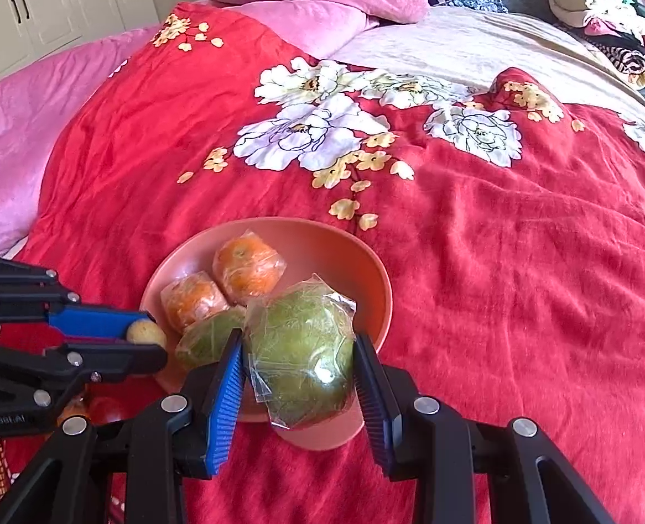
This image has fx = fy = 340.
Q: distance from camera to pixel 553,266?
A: about 189 millimeters
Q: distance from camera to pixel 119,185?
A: about 329 millimeters
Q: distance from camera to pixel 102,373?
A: about 121 millimeters
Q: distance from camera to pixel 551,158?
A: about 268 millimeters
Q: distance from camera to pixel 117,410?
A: about 157 millimeters
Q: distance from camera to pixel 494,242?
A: about 207 millimeters
